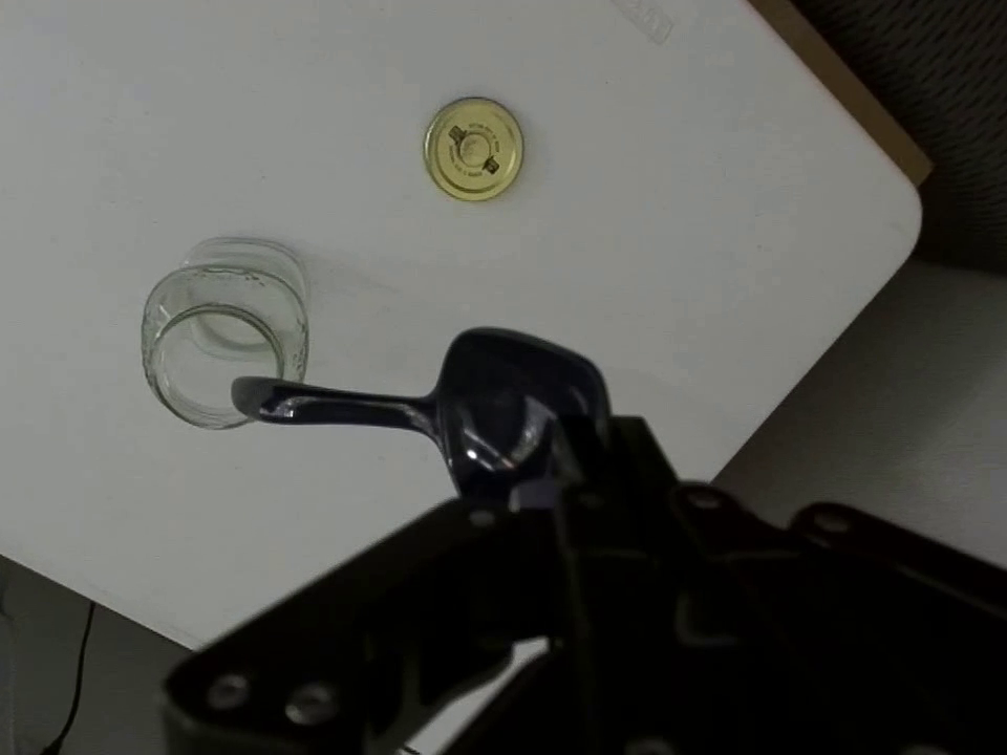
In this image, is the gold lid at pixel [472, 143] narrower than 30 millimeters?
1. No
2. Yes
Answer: 1. No
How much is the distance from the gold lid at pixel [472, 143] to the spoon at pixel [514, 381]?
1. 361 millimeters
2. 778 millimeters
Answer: 1. 361 millimeters
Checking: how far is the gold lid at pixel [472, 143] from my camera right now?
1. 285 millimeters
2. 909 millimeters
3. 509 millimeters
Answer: 3. 509 millimeters
